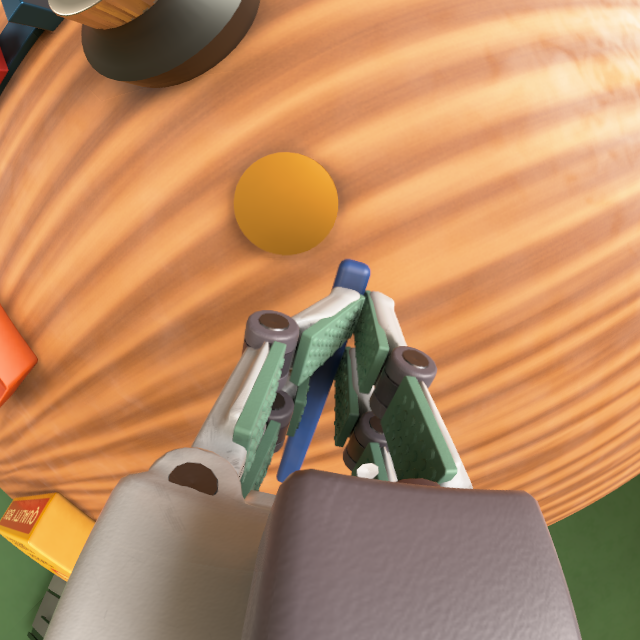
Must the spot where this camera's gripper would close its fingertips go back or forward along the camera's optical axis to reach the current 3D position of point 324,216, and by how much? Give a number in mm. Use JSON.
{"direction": "forward", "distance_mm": 40}

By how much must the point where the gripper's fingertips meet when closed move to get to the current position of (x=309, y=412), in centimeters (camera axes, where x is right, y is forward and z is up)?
(-1.1, 3.3, -3.5)

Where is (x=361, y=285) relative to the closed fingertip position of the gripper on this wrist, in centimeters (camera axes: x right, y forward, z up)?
(1.2, -0.1, 2.8)

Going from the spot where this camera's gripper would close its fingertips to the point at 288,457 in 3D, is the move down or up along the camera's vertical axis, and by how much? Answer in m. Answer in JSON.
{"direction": "down", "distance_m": 0.071}

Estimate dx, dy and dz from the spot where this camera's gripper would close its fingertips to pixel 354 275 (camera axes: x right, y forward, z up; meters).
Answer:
(0.008, -0.004, 0.032)

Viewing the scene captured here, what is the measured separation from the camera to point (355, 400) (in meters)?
0.120

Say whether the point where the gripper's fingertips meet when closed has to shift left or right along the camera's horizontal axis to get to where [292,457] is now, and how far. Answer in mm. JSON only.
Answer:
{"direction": "left", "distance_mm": 23}

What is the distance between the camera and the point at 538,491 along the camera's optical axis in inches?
12.45

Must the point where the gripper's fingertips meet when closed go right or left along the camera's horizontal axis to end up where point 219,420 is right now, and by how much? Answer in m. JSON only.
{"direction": "left", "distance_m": 0.027}

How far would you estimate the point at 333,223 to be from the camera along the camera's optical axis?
0.580ft

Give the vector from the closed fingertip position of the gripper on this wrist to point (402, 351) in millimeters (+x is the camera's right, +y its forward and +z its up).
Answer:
(20, -37, 4)

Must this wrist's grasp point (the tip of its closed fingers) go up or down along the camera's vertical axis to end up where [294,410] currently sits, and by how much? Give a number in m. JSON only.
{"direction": "down", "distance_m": 0.019}

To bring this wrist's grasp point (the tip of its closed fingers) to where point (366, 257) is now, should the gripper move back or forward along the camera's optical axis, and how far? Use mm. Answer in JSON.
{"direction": "forward", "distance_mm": 59}

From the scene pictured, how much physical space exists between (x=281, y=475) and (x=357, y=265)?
14.8 centimetres

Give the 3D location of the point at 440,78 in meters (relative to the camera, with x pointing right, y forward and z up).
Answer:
(0.068, 0.139, 0.137)

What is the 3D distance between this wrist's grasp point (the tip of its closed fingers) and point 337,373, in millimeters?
24

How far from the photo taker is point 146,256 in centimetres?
20.1

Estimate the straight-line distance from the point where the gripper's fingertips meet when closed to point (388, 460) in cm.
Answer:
5.2
